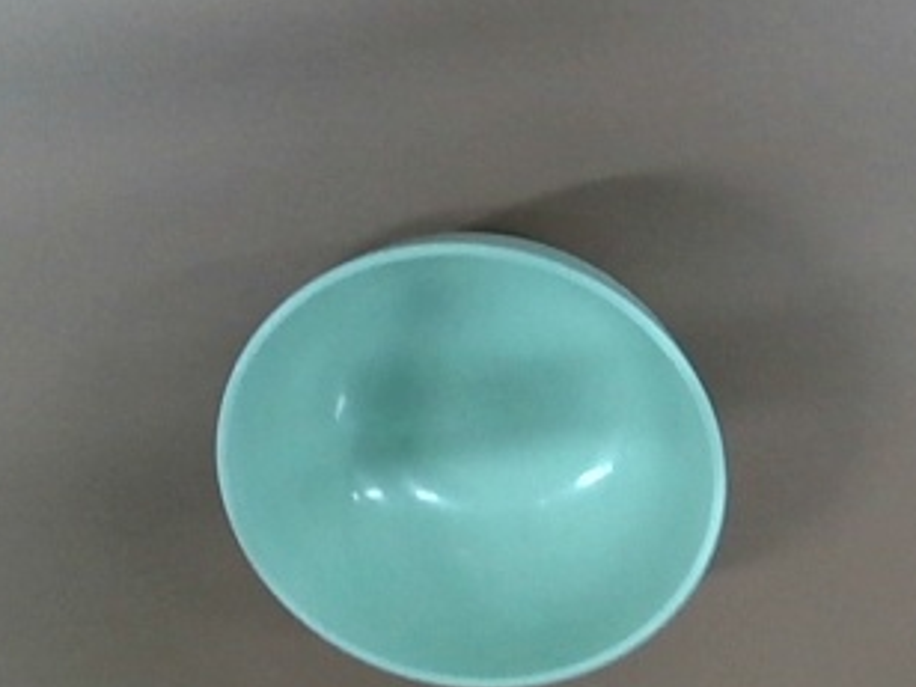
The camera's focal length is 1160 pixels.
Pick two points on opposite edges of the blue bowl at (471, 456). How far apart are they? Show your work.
Real size ≈ 13.4 cm
Opposite edges: (218, 462), (724, 462)
Size in pixels = 724 − 218 = 506 px
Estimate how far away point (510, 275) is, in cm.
32.8
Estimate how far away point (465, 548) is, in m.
0.355
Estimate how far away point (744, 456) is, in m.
0.359
